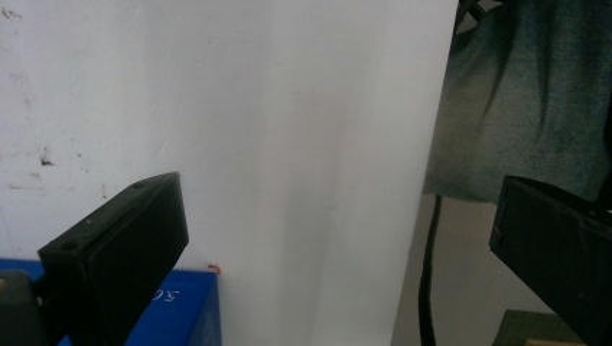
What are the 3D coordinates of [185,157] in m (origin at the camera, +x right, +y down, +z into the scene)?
(-0.081, -0.010, 0.209)

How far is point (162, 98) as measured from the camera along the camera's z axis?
0.645ft

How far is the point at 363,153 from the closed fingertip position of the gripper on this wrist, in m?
0.100

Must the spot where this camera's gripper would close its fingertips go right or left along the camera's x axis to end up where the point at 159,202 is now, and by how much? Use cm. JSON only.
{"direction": "left", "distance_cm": 4.5}

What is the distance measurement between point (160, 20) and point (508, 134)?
31.3 cm

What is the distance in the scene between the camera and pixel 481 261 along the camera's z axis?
37.83 inches

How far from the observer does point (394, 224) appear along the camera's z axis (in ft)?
0.734

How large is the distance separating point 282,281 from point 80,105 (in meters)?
0.184

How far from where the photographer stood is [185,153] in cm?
20.8

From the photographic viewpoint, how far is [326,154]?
20.8cm

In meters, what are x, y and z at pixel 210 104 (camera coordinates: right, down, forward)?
(-0.061, -0.044, 0.198)

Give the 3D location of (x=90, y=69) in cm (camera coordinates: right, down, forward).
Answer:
(-13.3, -6.4, 19.1)

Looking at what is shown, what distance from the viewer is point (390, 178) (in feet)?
0.697

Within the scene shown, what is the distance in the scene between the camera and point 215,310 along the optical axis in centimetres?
23.8

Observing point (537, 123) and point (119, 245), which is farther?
point (537, 123)

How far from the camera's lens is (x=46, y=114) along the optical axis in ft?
0.657

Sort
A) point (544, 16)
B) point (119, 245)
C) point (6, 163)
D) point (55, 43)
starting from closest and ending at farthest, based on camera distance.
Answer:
point (119, 245) → point (55, 43) → point (6, 163) → point (544, 16)

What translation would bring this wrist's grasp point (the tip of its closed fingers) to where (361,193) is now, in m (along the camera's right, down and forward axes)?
(0.029, 0.007, 0.103)

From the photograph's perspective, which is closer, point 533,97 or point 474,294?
point 533,97

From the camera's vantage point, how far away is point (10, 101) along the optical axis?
198 mm

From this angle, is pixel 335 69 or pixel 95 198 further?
pixel 95 198

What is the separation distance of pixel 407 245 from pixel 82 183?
234 mm

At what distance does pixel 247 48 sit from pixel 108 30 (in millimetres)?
82

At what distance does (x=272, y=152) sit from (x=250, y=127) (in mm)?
21

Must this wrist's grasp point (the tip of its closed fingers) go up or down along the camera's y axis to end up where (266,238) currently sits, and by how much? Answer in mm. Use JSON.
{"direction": "down", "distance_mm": 40}

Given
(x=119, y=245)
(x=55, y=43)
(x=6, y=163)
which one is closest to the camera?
(x=119, y=245)

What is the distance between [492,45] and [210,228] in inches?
12.95
